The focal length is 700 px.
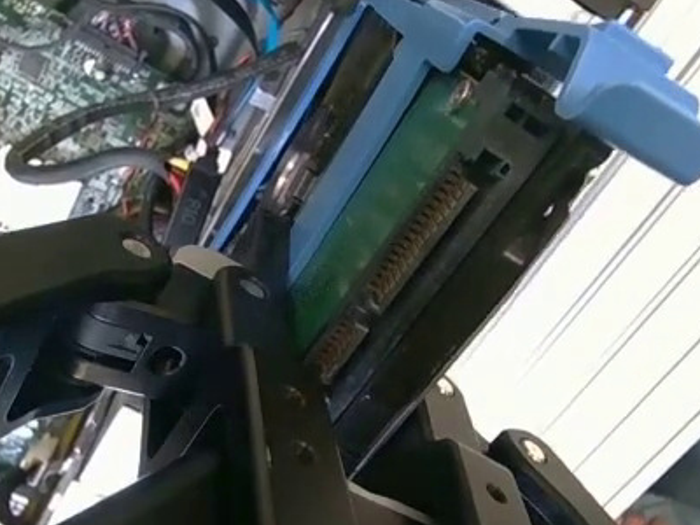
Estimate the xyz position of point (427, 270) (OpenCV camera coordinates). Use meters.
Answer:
(0.012, 0.001, 0.115)

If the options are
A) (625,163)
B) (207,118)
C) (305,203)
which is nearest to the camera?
(305,203)

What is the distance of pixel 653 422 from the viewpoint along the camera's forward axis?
0.472 metres

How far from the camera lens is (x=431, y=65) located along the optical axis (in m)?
0.127

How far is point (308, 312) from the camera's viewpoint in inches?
5.03

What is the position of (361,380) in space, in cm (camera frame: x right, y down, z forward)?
(0.2, 2.1, 12.1)

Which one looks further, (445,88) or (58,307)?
(445,88)

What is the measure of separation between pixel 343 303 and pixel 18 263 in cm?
5.5

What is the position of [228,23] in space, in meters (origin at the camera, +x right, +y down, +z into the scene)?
(-0.060, -0.117, 0.342)

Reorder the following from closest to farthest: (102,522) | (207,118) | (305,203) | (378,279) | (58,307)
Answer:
(102,522) → (58,307) → (378,279) → (305,203) → (207,118)

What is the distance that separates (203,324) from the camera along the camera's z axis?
10.7cm

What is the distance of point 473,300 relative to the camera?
11.4 cm

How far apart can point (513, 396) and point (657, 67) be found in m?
0.384

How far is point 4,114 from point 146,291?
0.960ft

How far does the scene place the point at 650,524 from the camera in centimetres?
78.9

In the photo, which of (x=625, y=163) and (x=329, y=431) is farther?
(x=625, y=163)

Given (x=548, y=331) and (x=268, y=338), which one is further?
(x=548, y=331)

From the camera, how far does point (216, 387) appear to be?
96 mm

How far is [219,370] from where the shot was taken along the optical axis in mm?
97

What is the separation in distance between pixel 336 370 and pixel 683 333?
383 mm

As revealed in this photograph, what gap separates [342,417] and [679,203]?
13.60 inches

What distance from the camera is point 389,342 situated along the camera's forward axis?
4.69 inches

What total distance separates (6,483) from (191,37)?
282 mm
